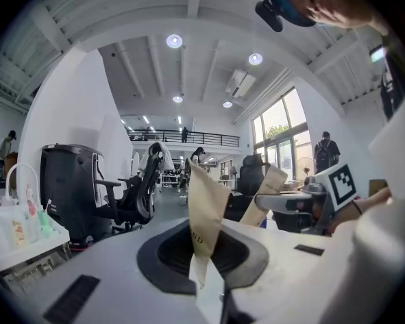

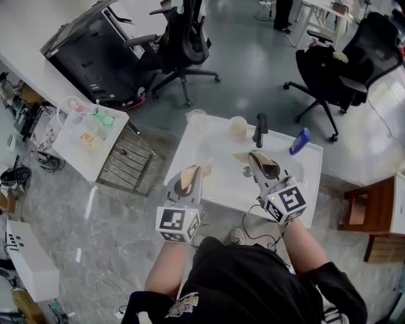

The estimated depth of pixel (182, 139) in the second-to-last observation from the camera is 6.22 m.
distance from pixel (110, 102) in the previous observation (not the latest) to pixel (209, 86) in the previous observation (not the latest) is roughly 4.95 m
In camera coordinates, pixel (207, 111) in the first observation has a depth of 6.44 m.
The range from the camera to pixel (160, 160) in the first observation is 1.09 m.
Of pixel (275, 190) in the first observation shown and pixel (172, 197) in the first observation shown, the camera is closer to pixel (275, 190) in the first observation shown.
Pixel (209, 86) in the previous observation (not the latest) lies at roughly 5.13 m from the camera.
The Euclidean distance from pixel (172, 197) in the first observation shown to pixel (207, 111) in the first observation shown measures 5.67 m.
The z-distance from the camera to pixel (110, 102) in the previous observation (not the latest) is 2.18 m.
